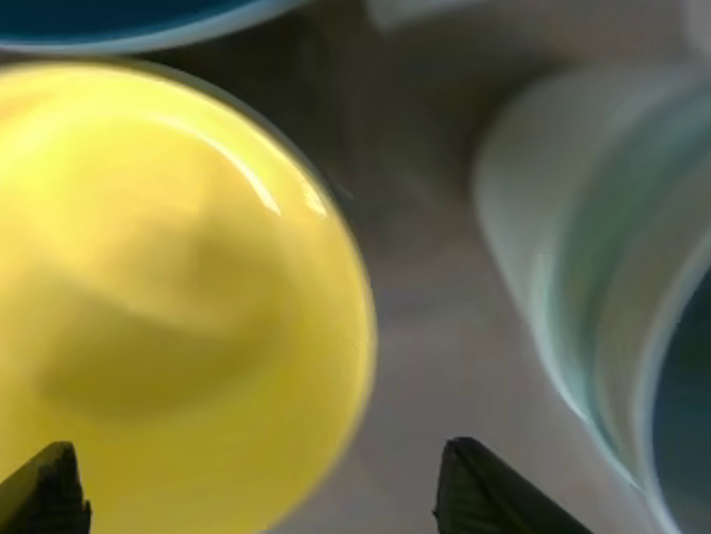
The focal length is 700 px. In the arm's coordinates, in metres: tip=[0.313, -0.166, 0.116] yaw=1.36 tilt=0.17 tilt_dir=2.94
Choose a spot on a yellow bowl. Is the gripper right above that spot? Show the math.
Yellow bowl: at (82, 280)
Going straight down, the gripper lands at: (268, 245)
Gap right in the image ≈ -0.054 m
Gap up in the image ≈ -0.012 m
Image right, in the arm's axes = (cos(yaw), sin(yaw)) = (cos(1.36), sin(1.36)) = (0.209, 0.978)
Image up, in the arm's axes = (-sin(yaw), cos(yaw)) = (-0.978, 0.209)
Move = gap right × image right + gap up × image up = -0.054 × (0.209, 0.978) + (-0.012) × (-0.978, 0.209) = (0.000, -0.055) m
Target = tip + move = (0.313, -0.166) + (0.000, -0.055) = (0.313, -0.221) m
Length of the move = √(0.000² + (-0.055)²) = 0.055 m
Lined up (within 0.02 m)? 0.055 ≥ 0.02, so no
